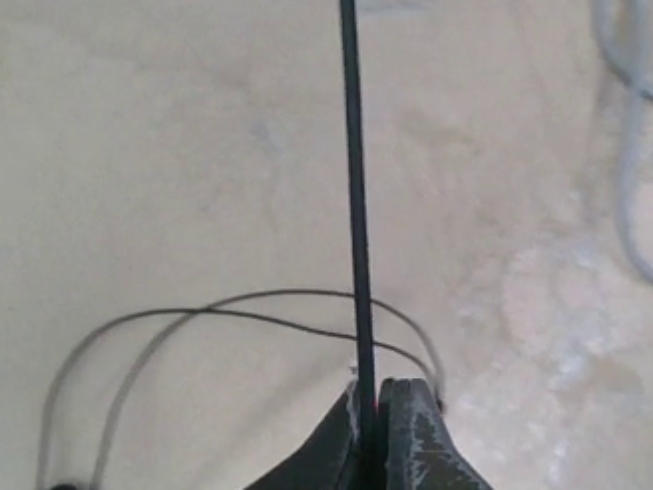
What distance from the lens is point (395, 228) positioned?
0.34 meters

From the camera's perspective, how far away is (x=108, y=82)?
32.7 centimetres

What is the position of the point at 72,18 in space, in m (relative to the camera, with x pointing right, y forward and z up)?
(-0.092, 0.329, 0.083)

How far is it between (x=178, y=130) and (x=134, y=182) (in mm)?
25

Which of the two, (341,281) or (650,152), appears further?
(650,152)

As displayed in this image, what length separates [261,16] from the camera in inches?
13.41

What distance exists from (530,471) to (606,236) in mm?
102

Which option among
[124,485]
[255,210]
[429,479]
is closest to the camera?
[429,479]

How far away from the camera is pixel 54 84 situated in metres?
0.32

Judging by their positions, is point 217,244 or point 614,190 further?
point 614,190

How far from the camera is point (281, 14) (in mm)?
342

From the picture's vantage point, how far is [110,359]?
311mm

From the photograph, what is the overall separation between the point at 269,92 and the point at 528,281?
0.13 meters

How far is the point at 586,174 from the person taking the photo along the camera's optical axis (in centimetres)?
35.2

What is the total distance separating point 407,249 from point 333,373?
5.6 centimetres

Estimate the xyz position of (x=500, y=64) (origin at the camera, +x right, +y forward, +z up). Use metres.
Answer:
(0.074, 0.354, 0.076)

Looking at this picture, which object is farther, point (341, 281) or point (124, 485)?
point (341, 281)

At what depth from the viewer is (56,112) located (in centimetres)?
32.2

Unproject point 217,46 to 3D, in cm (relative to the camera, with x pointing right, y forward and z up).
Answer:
(-4.0, 33.6, 7.6)

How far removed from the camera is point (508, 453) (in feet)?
1.07

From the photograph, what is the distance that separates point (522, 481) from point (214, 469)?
0.12 m

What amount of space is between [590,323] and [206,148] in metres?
0.17

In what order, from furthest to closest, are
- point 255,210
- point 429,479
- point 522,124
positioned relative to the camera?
point 522,124 → point 255,210 → point 429,479
